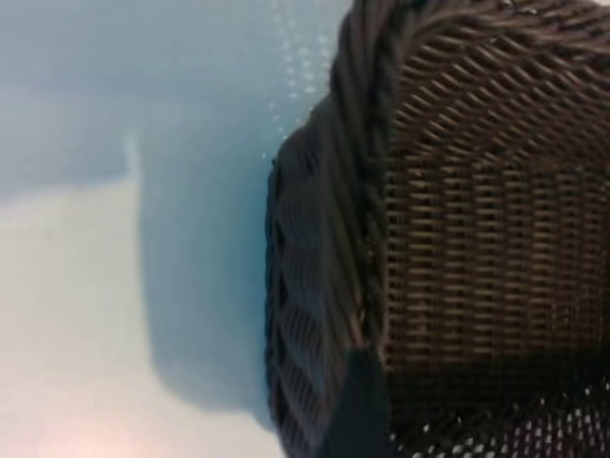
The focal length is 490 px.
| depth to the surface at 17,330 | 6.1 in |
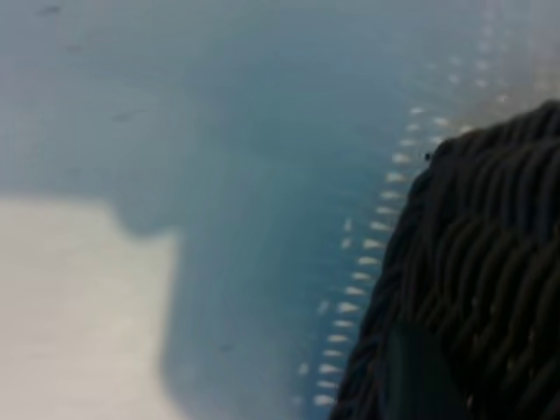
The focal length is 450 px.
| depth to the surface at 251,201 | 5.4 in |
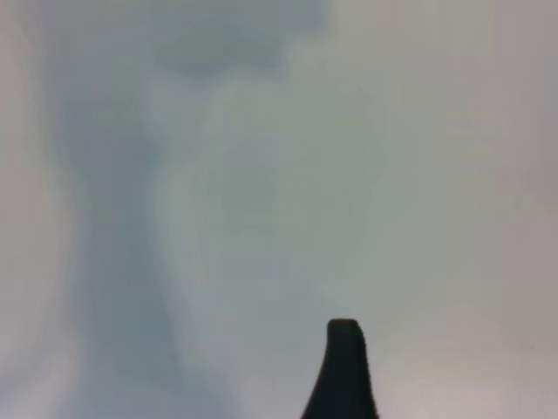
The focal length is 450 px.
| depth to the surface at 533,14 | 12.0 in |
